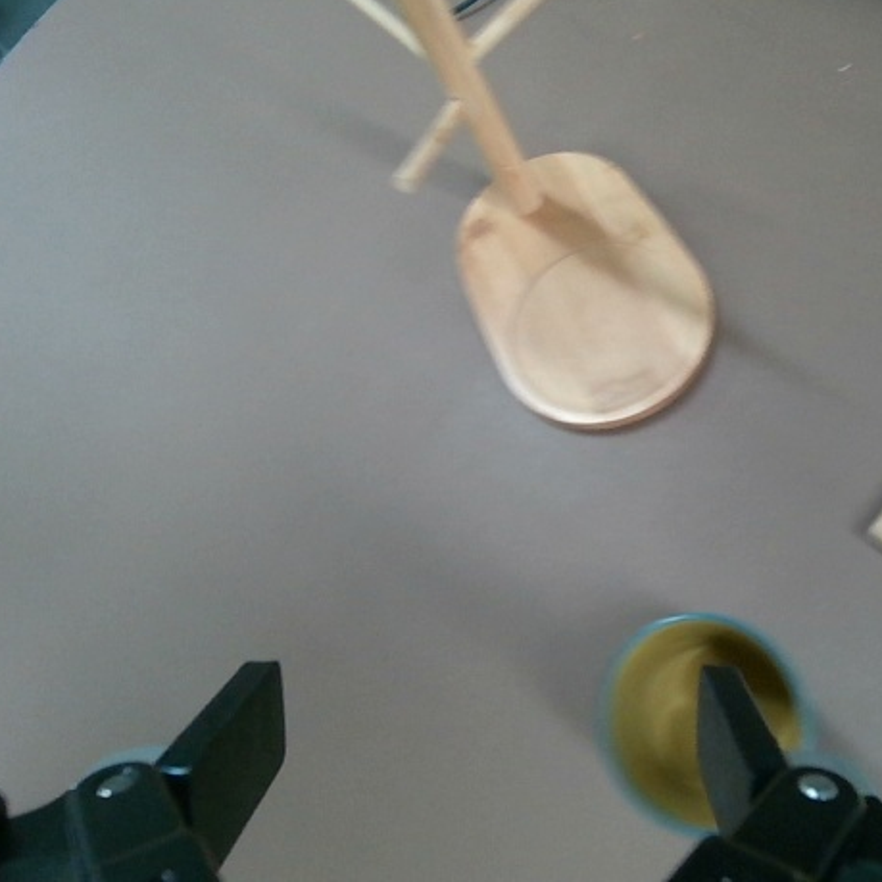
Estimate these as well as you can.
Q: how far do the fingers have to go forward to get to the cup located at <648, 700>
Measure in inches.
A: 6.0 inches
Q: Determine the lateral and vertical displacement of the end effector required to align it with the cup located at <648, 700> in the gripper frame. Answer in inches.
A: 2.3 inches right; 2.7 inches down
